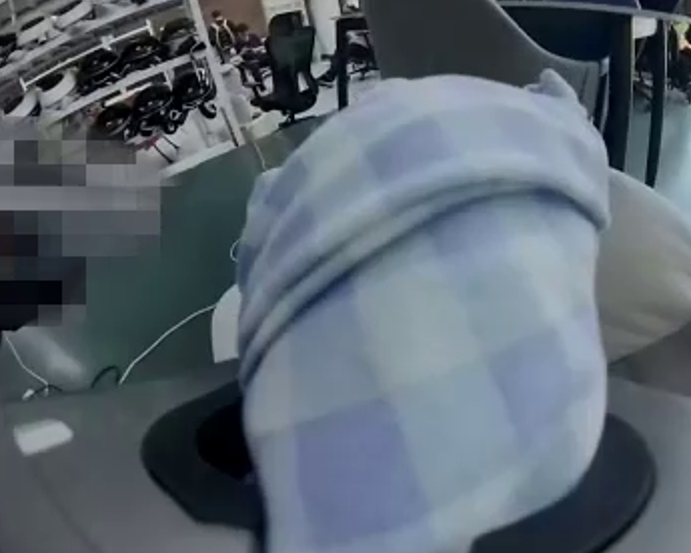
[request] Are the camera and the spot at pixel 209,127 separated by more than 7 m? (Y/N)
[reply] N
